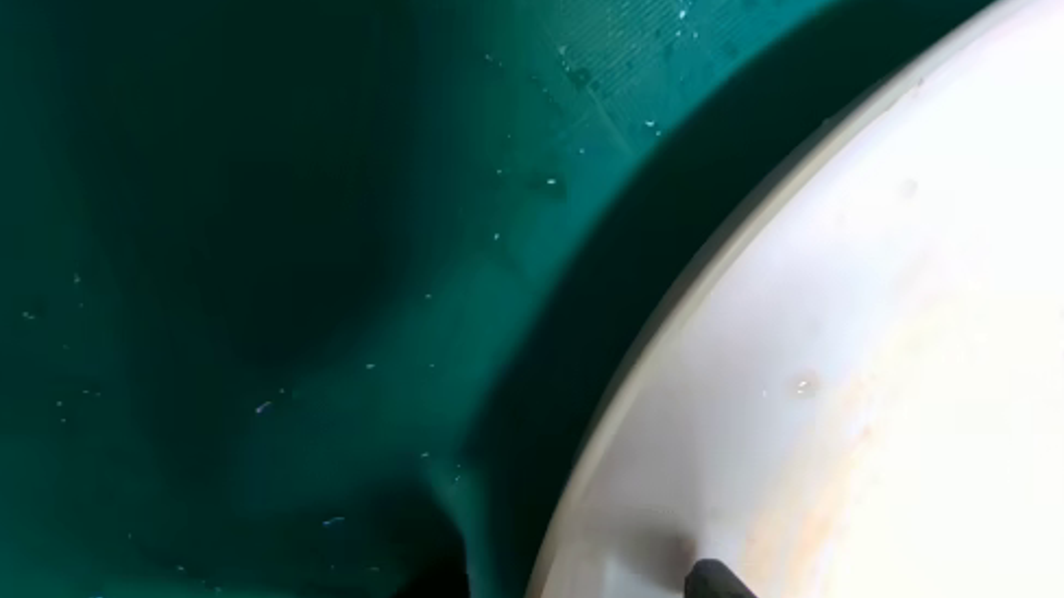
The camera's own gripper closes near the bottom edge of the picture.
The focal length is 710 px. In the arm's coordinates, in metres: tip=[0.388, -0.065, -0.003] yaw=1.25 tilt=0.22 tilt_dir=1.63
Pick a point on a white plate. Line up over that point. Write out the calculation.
White plate: at (936, 417)
Spot straight below the gripper: (568, 591)
Offset right in the image ≈ 0.053 m
Offset up in the image ≈ 0.021 m
Image right, in the arm's axes = (cos(yaw), sin(yaw)) = (cos(1.25), sin(1.25)) = (0.315, 0.949)
Image up, in the arm's axes = (-sin(yaw), cos(yaw)) = (-0.949, 0.315)
Move = offset right × image right + offset up × image up = 0.053 × (0.315, 0.949) + 0.021 × (-0.949, 0.315) = (-0.003, 0.057) m
Goal = tip + move = (0.388, -0.065) + (-0.003, 0.057) = (0.385, -0.008) m
Length of the move = √((-0.003)² + 0.057²) = 0.057 m
Lined up to begin with (within 0.02 m)? 0.057 ≥ 0.02, so no
